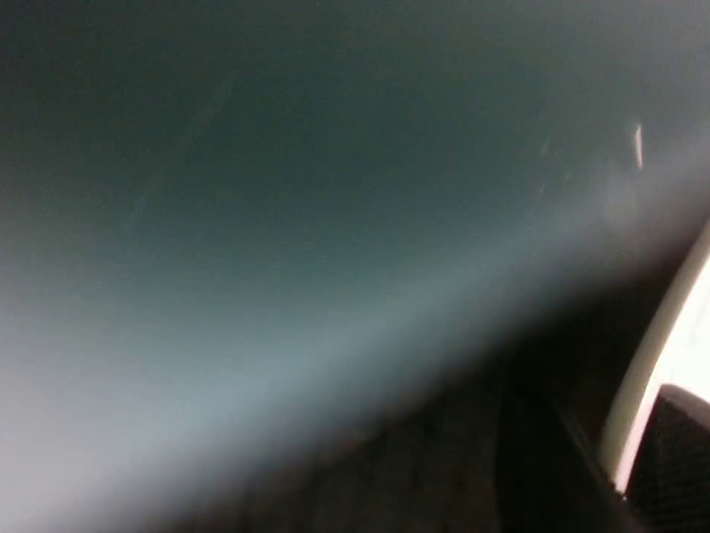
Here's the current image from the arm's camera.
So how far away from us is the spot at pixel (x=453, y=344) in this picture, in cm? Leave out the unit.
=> 12.0
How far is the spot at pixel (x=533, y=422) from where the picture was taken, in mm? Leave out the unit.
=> 103
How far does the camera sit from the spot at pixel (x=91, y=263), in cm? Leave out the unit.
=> 9.0
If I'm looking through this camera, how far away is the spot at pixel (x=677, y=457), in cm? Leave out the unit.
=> 9.8
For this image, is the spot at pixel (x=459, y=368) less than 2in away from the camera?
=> No.
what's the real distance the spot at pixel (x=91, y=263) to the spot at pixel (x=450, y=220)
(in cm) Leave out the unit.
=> 5.9
